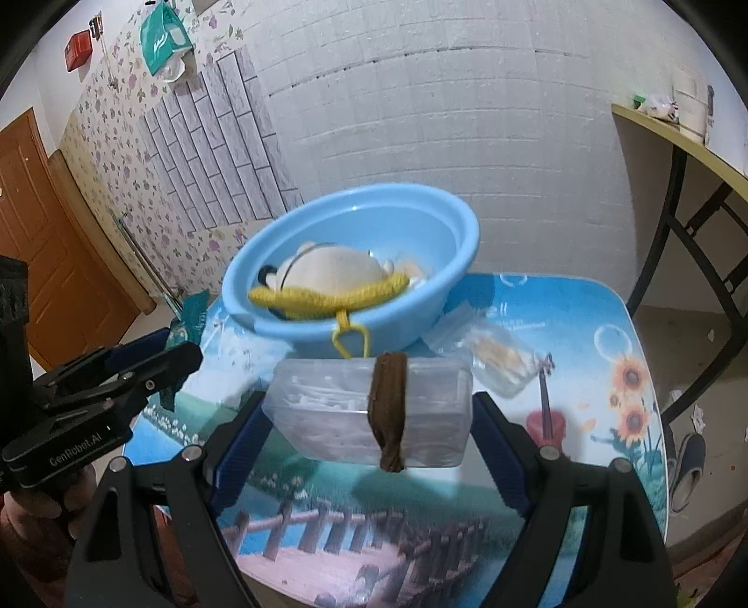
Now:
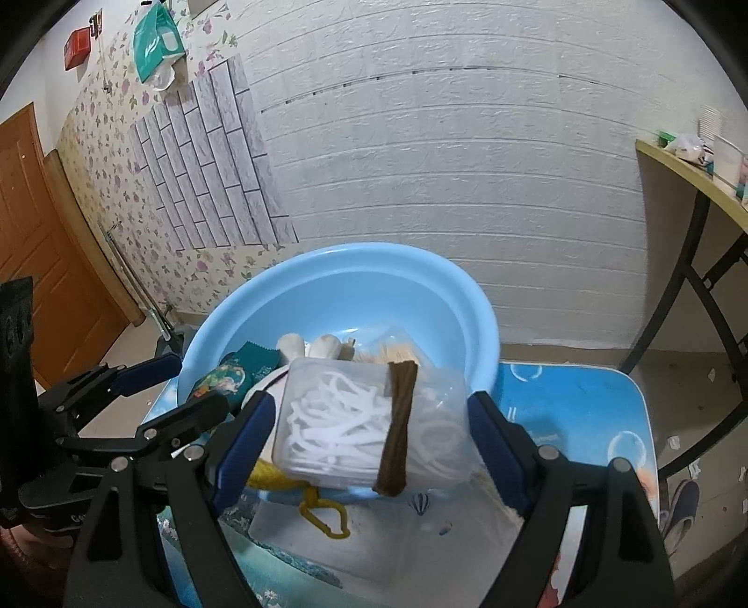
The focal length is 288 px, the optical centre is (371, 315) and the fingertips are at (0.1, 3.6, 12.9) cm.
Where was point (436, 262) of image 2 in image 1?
[430, 191]
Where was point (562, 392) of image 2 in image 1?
[547, 295]
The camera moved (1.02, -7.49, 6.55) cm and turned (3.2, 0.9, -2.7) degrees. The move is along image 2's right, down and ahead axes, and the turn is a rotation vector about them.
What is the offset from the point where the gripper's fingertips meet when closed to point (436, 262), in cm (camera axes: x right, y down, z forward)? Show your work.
Same point in image 1: (430, 191)
Lens distortion: too large to triangulate
Depth ~ 24.8 cm
Right of the camera ~ 5.8 cm
Down from the camera ~ -4.7 cm
From the fingertips = (right, down, depth) - fingertips = (5.8, -4.7, 24.8) - (0.1, 3.6, 12.9) = (5.7, -8.3, 11.9) cm
Between the fingers? no
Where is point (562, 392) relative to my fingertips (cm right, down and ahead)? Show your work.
Same point in image 1: (547, 295)
Lens distortion: too large to triangulate
Depth ~ 22.3 cm
Right of the camera ~ 18.2 cm
Down from the camera ~ 7.4 cm
From the fingertips = (right, down, depth) - fingertips = (18.2, 7.4, 22.3) - (0.1, 3.6, 12.9) = (18.1, 3.8, 9.4) cm
Between the fingers? no
